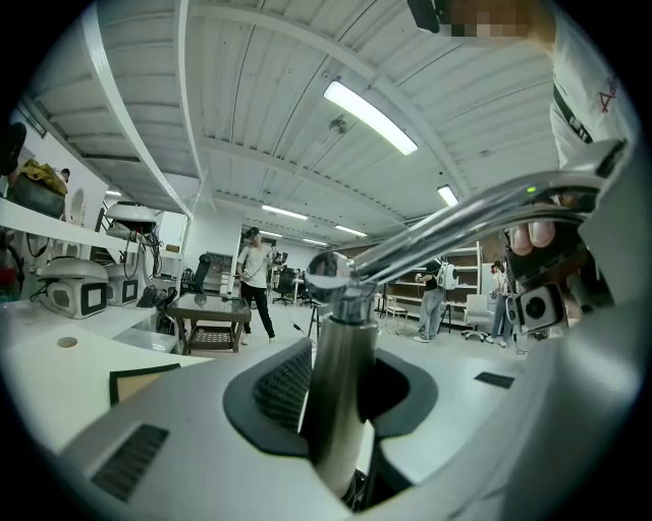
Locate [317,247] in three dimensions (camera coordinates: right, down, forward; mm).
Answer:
(-170, -329, 4898)

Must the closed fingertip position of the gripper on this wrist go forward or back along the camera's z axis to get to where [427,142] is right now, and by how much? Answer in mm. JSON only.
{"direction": "forward", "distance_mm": 1253}

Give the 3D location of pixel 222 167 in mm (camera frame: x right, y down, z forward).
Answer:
(-1992, -1813, 2495)

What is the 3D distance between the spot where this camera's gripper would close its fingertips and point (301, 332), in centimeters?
247.1

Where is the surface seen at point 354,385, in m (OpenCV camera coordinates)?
(0.016, 0.066, 0.065)

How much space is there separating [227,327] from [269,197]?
3.383m

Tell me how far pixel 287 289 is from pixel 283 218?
82.10 inches

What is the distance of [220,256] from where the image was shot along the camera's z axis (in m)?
4.170

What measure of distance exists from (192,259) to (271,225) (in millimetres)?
2624

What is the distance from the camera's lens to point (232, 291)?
4.308 metres

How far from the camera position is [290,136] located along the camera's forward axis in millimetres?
1849

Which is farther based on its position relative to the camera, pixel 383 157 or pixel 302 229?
pixel 302 229

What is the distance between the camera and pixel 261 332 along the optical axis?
2.079 m

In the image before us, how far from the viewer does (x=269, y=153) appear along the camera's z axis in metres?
2.193

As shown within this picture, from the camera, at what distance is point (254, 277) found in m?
1.759

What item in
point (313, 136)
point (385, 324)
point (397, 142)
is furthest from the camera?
point (385, 324)

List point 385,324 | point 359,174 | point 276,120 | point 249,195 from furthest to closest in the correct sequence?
1. point 249,195
2. point 385,324
3. point 359,174
4. point 276,120

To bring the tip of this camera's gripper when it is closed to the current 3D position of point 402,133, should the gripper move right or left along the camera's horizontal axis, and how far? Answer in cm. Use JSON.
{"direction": "right", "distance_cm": 81.4}

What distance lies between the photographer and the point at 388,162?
2.129m

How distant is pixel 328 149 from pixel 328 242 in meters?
2.959

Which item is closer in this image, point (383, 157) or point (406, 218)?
point (383, 157)

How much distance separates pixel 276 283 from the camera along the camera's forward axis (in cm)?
447.7

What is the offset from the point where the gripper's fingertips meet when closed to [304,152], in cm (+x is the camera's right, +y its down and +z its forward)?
(-30.1, -173.7, 204.4)

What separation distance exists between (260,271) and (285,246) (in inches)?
107.77

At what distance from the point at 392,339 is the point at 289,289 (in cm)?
305.5

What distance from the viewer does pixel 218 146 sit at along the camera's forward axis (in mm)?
1796
